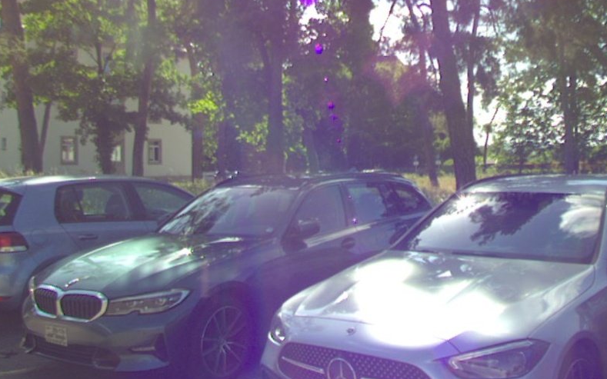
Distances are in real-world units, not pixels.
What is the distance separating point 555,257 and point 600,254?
0.83ft

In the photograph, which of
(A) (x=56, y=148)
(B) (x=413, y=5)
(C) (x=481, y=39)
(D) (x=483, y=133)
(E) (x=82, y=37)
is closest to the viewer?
(B) (x=413, y=5)

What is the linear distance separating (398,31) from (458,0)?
4.44 ft

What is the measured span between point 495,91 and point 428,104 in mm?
2003

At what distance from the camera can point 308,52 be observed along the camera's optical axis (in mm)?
25210

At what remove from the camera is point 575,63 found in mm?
46754

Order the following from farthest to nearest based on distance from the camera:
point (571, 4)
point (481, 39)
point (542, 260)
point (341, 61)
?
point (341, 61), point (481, 39), point (571, 4), point (542, 260)

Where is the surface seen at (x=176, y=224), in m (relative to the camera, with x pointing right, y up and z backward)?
(-1.17, -0.31, -7.24)

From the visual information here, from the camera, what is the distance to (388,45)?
11413 millimetres

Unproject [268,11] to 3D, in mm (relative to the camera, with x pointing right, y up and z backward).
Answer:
(-489, 2554, -11196)

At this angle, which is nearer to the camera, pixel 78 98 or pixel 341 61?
pixel 341 61

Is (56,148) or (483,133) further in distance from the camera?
(56,148)

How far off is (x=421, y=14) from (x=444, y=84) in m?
2.62

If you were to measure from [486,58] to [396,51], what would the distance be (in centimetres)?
392

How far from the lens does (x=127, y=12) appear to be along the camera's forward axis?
106 feet

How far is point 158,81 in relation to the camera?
117 ft

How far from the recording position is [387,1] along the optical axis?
11.3 metres

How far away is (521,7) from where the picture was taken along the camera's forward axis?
41.6 feet

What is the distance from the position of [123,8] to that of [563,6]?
79.2 ft

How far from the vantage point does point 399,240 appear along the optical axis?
5.51 meters

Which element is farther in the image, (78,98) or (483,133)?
(483,133)

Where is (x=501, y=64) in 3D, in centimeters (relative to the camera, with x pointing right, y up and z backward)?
(391, 238, -1481)

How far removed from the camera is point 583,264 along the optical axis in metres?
4.33
